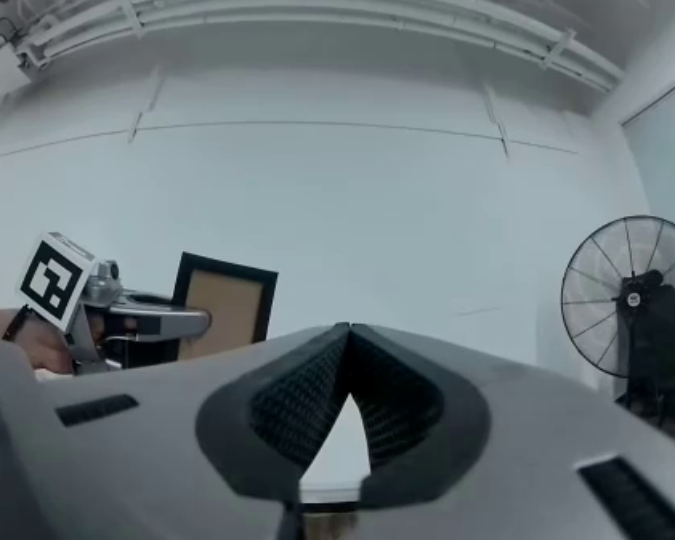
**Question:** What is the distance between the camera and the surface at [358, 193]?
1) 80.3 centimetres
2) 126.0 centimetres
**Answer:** 2

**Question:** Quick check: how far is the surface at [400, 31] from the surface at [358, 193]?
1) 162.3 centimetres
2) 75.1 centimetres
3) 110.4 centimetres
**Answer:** 1

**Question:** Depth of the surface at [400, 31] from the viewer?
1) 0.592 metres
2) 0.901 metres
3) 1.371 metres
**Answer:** 3

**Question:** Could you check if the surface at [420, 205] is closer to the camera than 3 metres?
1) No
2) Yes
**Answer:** 2

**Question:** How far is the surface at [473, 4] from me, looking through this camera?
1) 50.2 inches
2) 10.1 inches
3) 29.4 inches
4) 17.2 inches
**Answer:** 3

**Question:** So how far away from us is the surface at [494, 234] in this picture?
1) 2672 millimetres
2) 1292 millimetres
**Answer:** 2

